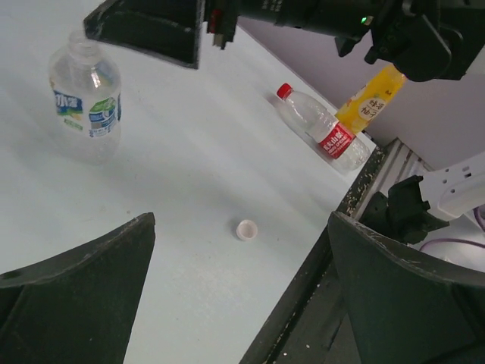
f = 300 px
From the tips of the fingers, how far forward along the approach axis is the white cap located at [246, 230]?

6.4 in.

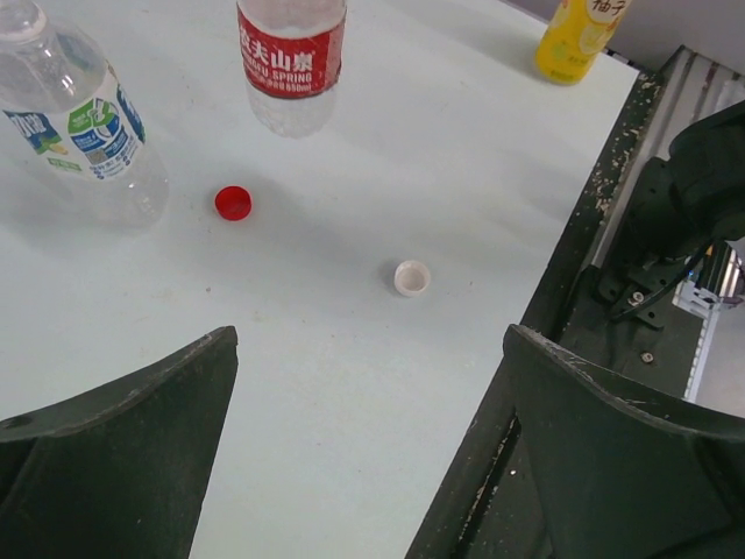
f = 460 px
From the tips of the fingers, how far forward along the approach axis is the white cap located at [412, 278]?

7.2 in.

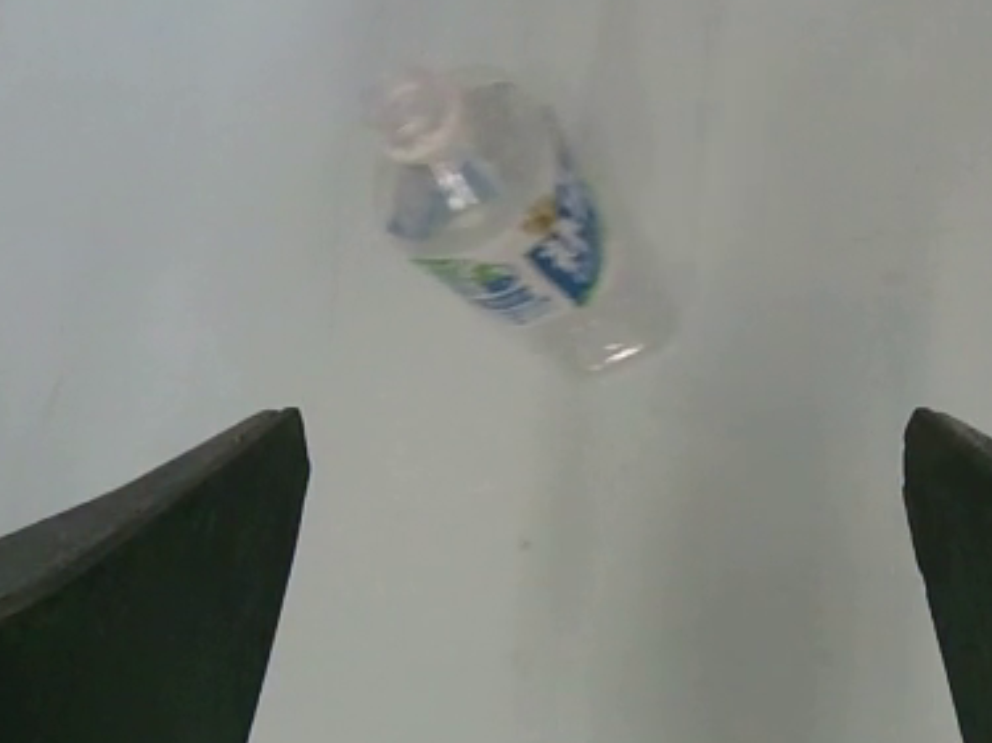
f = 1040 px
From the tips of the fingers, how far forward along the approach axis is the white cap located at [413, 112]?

7.4 in.

